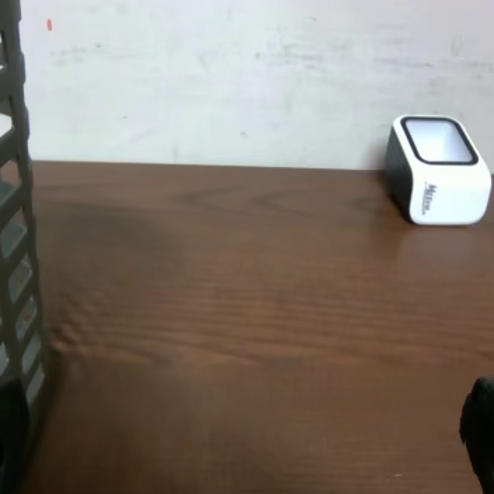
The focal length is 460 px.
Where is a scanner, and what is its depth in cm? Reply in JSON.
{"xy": [439, 173], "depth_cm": 45.7}
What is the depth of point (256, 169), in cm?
58.5
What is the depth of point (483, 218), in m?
0.50
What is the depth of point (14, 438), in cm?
9.3
